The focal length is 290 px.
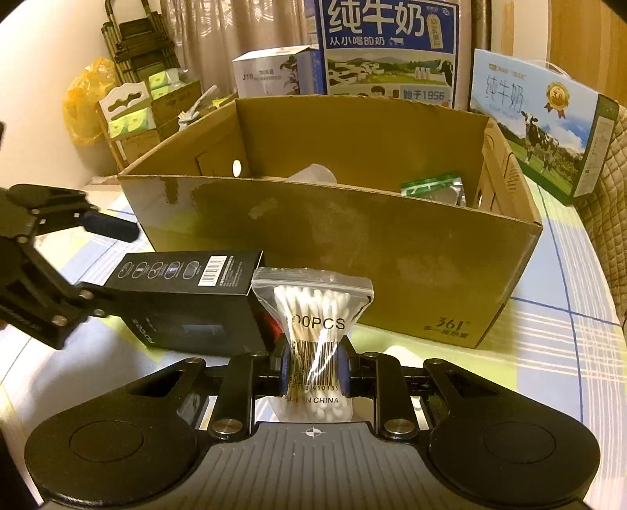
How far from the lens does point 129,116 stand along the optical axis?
921mm

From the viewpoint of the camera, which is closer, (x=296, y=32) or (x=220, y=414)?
(x=220, y=414)

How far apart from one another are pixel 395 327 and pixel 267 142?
0.30 metres

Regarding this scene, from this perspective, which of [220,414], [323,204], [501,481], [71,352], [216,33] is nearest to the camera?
[501,481]

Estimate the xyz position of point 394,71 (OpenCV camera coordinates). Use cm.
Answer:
(11.9, -29.3, 34.8)

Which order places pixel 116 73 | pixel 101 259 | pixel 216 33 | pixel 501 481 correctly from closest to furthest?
pixel 501 481, pixel 101 259, pixel 116 73, pixel 216 33

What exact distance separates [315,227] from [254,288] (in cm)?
5.6

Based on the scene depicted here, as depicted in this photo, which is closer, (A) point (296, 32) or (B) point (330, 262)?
(B) point (330, 262)

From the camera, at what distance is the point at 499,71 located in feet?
1.14

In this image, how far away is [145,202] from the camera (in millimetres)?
230

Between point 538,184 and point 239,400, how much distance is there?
53.9cm

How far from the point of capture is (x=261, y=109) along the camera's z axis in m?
0.34

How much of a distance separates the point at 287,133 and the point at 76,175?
5.423 ft

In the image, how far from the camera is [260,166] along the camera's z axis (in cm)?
41.7

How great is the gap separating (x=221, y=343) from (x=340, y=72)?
0.38 meters

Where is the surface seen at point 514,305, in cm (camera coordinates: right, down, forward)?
(19.4, 3.2, 23.3)

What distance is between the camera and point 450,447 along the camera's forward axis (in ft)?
0.15

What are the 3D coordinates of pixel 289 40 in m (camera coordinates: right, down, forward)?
(-0.123, -1.222, 1.197)

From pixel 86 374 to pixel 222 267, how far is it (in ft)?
0.65

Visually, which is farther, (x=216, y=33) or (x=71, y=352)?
(x=216, y=33)

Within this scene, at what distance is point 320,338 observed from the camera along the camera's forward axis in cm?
13.1

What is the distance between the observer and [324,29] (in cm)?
29.5

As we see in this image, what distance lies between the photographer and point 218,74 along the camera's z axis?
1.43 meters
